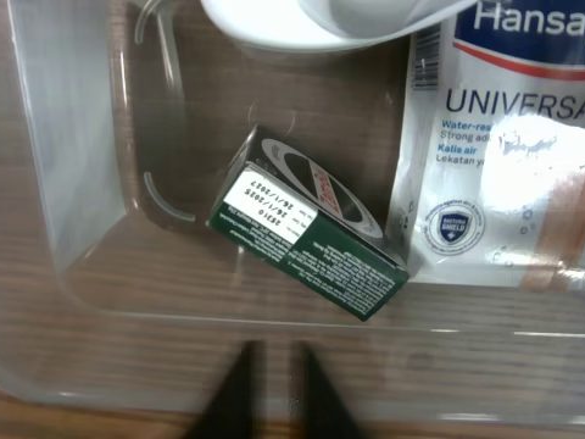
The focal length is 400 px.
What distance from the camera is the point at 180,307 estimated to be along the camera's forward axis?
0.209 metres

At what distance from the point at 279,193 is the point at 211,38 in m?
0.089

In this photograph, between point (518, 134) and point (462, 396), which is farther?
point (462, 396)

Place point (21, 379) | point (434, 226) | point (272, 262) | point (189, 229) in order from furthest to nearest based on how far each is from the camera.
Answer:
point (21, 379) > point (189, 229) > point (434, 226) > point (272, 262)

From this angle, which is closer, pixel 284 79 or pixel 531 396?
pixel 284 79

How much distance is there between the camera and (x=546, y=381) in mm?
235

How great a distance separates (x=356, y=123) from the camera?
0.177m

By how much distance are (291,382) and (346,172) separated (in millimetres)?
127

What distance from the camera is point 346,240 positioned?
0.122m

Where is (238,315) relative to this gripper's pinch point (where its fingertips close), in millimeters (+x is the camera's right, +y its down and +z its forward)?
(-25, 17, 117)

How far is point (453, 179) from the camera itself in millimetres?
140

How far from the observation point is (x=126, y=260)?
0.198 meters

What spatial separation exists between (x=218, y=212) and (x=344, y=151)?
0.279 ft

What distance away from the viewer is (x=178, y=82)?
6.64 inches

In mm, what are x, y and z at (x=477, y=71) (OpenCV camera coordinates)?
(59, -48, 128)

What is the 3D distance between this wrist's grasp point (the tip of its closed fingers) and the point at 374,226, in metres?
0.074

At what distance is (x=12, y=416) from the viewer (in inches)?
9.17

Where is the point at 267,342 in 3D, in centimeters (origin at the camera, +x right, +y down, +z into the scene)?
(-1.4, 6.8, 21.9)

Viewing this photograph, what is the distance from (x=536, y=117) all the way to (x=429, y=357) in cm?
14.5

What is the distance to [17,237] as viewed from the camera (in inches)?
7.55

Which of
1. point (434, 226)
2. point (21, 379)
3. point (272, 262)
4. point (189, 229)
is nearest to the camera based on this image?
point (272, 262)

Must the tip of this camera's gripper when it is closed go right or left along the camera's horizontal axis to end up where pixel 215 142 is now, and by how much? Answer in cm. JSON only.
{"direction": "left", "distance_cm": 3.1}

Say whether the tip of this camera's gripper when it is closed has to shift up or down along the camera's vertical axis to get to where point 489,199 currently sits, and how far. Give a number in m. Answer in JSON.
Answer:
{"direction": "up", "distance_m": 0.041}

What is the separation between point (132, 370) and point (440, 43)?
22.1cm

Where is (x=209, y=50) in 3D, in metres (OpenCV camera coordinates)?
(-0.035, -0.071, 0.165)

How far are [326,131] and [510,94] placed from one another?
2.90 inches

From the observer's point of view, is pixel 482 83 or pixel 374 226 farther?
pixel 374 226
